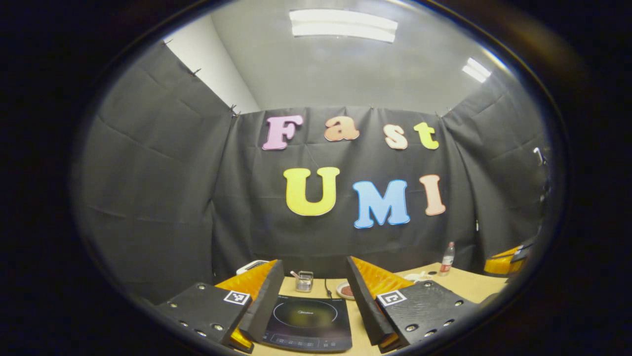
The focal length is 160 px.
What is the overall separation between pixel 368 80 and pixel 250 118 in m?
2.051

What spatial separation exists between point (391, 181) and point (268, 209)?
0.842 metres

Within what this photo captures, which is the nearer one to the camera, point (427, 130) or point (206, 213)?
point (206, 213)

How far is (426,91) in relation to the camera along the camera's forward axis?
1.815 metres

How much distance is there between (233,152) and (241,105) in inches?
62.84

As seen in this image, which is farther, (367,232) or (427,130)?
(427,130)

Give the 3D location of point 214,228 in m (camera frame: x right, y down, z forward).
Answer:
(-0.725, 0.383, 0.903)

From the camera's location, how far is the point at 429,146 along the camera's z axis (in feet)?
3.353

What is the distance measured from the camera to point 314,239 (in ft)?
2.972

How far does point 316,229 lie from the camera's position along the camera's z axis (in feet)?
3.032

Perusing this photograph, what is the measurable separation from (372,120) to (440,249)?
4.165 ft

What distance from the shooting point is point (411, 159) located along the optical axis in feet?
3.334

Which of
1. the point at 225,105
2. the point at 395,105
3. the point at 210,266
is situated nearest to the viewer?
the point at 210,266

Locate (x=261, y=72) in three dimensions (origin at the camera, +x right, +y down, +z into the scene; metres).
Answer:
(-0.935, -2.088, 1.967)

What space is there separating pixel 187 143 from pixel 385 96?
2.931 meters

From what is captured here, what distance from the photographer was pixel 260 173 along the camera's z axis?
1.061 metres

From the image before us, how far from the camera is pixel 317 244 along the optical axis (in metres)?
0.894

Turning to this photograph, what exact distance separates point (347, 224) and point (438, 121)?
139.3cm

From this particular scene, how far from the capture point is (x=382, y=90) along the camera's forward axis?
214.0 centimetres

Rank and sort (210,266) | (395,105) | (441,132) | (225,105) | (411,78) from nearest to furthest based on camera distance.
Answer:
(210,266)
(441,132)
(225,105)
(411,78)
(395,105)

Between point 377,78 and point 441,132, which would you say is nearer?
point 441,132

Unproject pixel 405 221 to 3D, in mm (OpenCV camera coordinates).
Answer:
(581, 302, 886)

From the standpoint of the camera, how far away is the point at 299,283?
0.648 m
